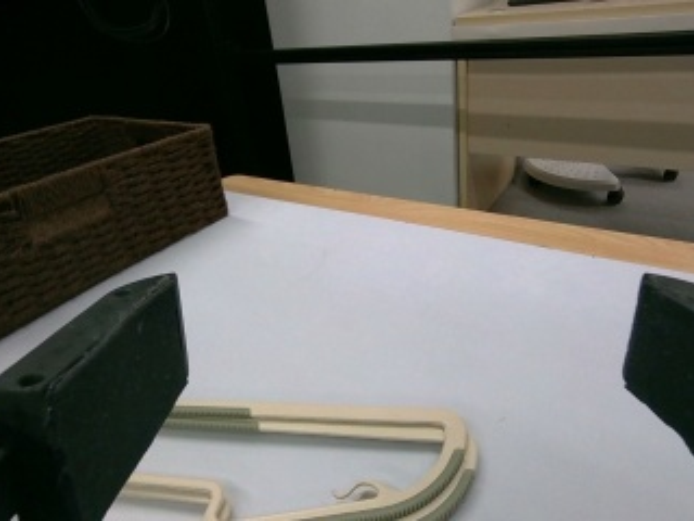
The Euclidean distance from the basket at x=44, y=207 to point x=653, y=255 measures 57.5 cm.
The distance of point x=371, y=155 from point x=675, y=42 is about 103.6 cm.
The nearer to the camera, of the basket at x=44, y=207 and point x=55, y=83, is the basket at x=44, y=207.
The camera sees point x=109, y=168 at a depth of 47.9 cm.
Along the camera's viewing axis, point x=675, y=42 is 84.8 cm out.
Point x=109, y=168 and point x=55, y=83 are 82.1 cm apart.
